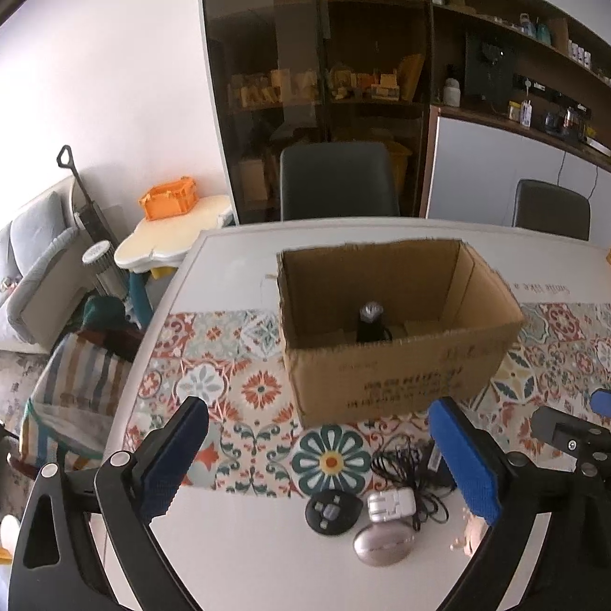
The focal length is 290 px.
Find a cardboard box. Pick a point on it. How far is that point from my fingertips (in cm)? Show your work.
Where the fingertips would meet: pixel (318, 394), depth: about 13.1 cm
Cardboard box: pixel (453, 319), depth: about 37.6 cm
Ahead = object depth - fingertip depth = 37.6 - 13.1 = 24.5 cm
Right of the fingertips: about 19.0 cm
Down from the fingertips: about -3.5 cm
Distance = sqrt(ahead^2 + right^2 + down^2) = sqrt(24.5^2 + 19.0^2 + (-3.5)^2) = 31.2 cm
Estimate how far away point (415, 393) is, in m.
0.29
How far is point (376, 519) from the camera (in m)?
0.22
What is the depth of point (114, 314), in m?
0.44
